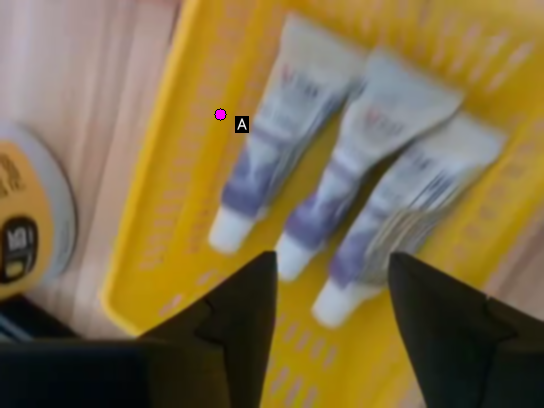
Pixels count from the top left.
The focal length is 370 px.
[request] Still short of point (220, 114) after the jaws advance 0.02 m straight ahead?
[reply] Yes.
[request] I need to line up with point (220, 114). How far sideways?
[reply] 0.042 m left, roughly.
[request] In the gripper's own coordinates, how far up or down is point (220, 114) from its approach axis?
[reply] You need 0.041 m up.
